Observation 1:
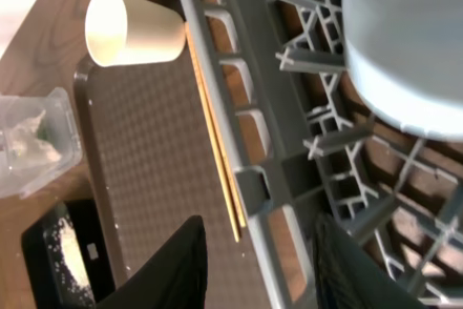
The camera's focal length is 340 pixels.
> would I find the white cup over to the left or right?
left
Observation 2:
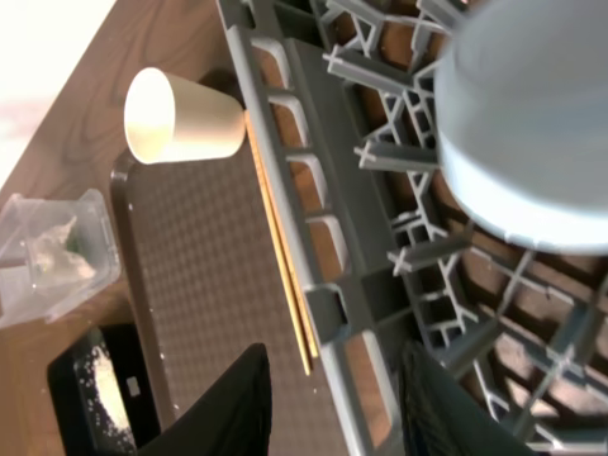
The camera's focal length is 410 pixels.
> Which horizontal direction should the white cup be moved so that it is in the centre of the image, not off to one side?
right
